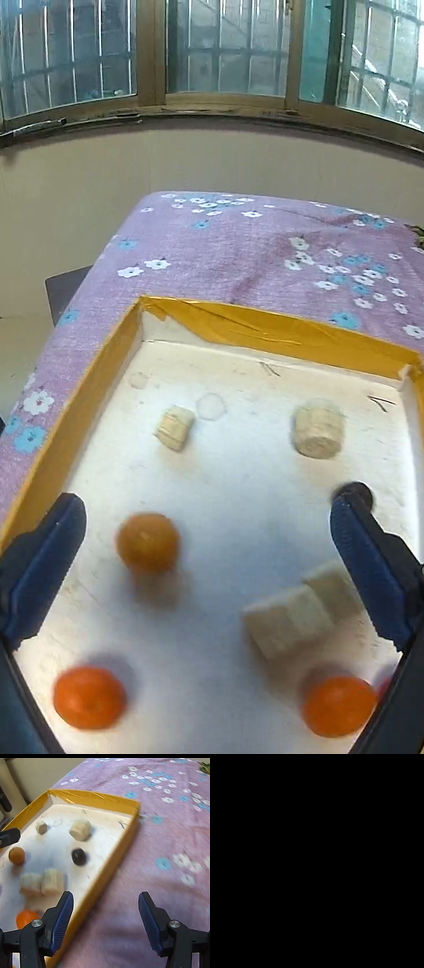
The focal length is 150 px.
pixel (36, 879)/pixel (79, 867) farther from lens - pixel (79, 867)
pixel (13, 879)/pixel (150, 906) farther from lens - pixel (13, 879)
pixel (143, 953)/pixel (173, 819) farther from lens - pixel (173, 819)
distance camera to pixel (66, 804) - 31.8 centimeters
pixel (66, 804) ↔ pixel (173, 819) distance - 23.2 centimeters
3D distance between pixel (79, 867) and pixel (13, 879) - 12.3 centimeters
